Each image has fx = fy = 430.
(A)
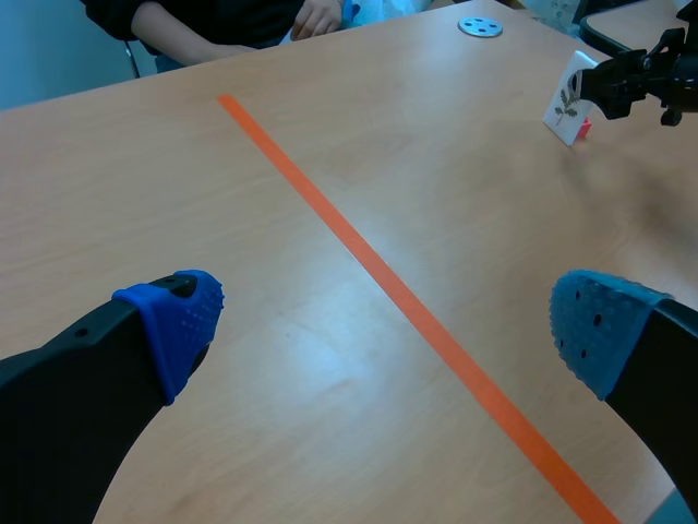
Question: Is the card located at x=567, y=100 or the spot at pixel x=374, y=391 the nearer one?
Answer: the spot at pixel x=374, y=391

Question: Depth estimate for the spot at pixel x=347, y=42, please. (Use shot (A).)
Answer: approx. 606 mm

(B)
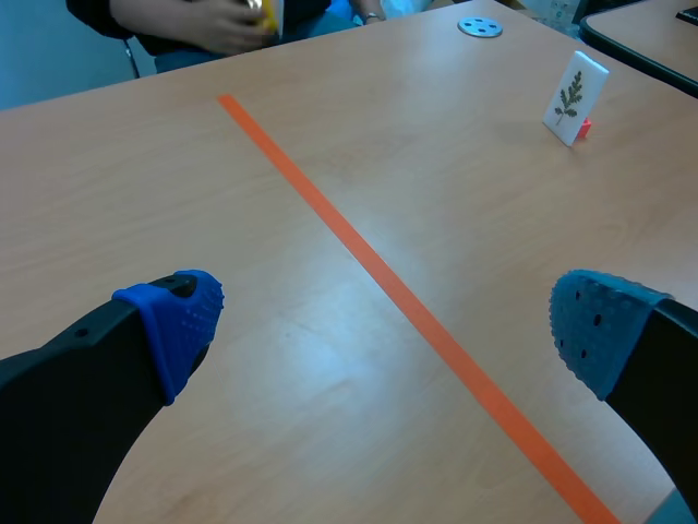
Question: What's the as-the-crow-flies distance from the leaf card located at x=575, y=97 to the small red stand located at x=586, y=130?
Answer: approx. 44 mm

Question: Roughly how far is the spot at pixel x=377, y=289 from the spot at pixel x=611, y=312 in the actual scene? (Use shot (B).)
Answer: approx. 279 mm

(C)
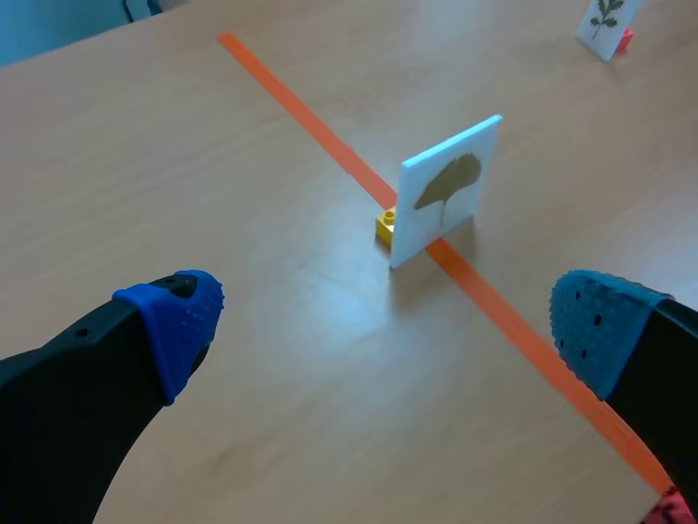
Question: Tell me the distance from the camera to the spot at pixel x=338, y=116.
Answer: approx. 408 mm

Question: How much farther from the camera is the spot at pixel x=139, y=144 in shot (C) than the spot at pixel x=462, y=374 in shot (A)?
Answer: 73 mm

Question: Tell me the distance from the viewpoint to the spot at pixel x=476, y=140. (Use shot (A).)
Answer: approx. 490 mm

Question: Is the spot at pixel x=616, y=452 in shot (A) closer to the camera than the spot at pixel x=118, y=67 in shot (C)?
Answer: yes

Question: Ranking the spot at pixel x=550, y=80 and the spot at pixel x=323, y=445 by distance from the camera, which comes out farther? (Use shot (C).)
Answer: the spot at pixel x=550, y=80

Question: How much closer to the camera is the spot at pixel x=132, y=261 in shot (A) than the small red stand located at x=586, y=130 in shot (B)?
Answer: 139 mm

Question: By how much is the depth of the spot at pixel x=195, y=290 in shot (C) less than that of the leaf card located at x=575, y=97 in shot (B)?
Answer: 386 mm

